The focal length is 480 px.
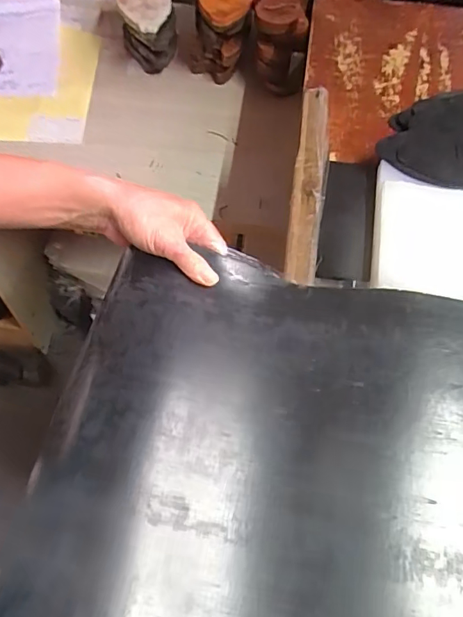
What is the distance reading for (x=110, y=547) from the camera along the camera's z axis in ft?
1.075

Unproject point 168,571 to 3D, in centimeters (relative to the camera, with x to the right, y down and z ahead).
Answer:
(-4.5, 18.8, 33.1)

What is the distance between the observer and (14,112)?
96.7 cm

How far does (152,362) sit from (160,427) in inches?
2.22

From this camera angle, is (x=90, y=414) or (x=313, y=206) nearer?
(x=90, y=414)

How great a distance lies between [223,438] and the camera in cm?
39.3

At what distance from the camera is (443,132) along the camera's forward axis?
61.3 cm

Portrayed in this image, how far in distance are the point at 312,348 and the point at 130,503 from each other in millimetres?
214

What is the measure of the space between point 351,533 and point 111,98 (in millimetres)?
943

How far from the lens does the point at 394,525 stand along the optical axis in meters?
0.363

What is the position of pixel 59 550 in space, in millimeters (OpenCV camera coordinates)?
(-119, 168, 321)

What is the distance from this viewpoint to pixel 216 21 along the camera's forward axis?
3.133 ft

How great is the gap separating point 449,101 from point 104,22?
0.887 meters

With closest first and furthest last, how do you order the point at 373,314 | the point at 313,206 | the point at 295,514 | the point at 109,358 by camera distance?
the point at 295,514
the point at 109,358
the point at 373,314
the point at 313,206

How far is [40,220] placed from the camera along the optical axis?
17.23 inches

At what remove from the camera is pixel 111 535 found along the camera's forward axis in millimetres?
333

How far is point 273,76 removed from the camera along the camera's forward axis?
0.971 m

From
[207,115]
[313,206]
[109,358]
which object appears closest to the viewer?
[109,358]

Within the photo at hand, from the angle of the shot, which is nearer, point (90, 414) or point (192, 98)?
point (90, 414)

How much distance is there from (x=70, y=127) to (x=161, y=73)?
0.237 m

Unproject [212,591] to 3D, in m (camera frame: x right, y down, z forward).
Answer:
(-0.013, 0.204, 0.335)

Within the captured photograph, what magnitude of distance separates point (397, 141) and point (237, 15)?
0.550m

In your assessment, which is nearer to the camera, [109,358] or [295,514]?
[295,514]
